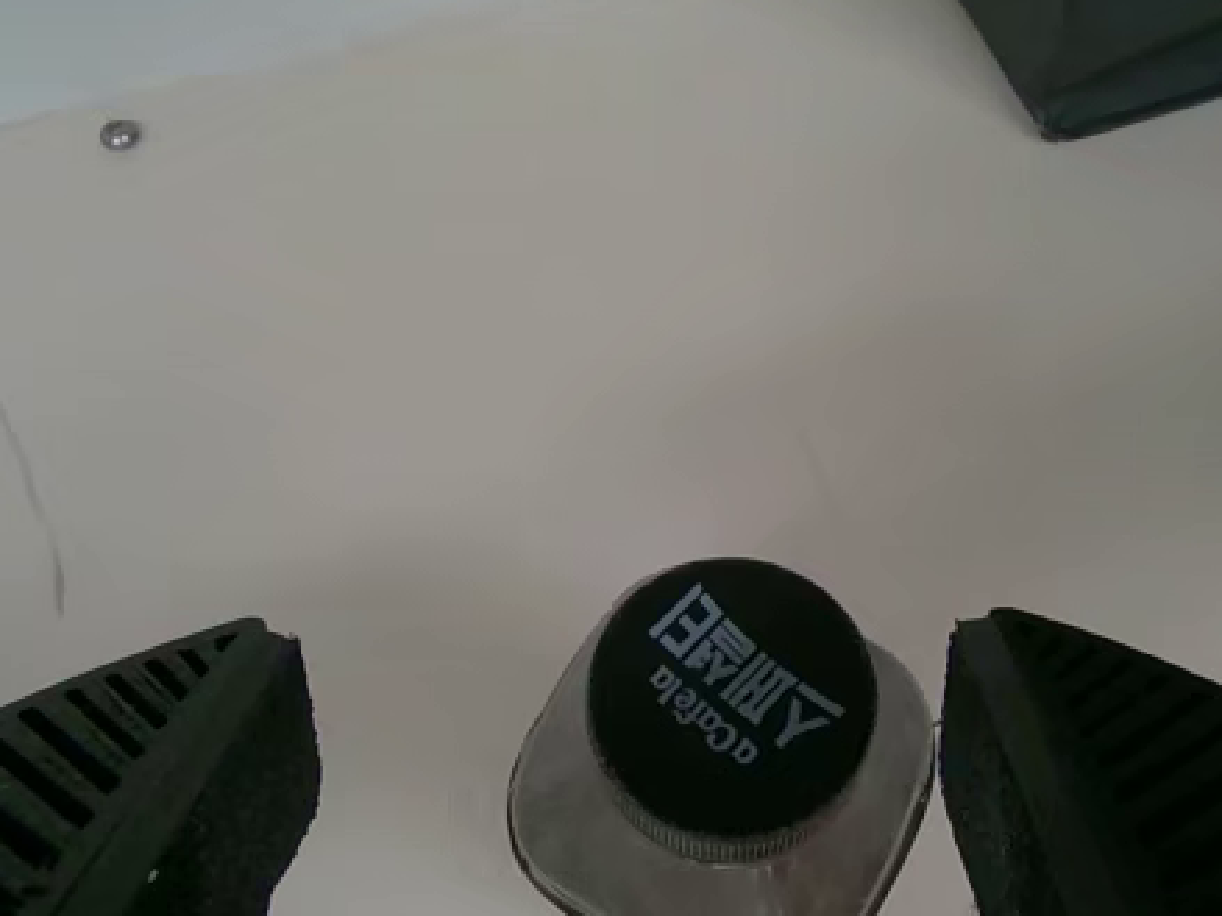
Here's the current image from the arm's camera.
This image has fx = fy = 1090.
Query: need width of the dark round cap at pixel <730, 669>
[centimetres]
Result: ~3.8 cm.
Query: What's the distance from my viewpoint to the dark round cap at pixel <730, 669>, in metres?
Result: ~0.145 m.
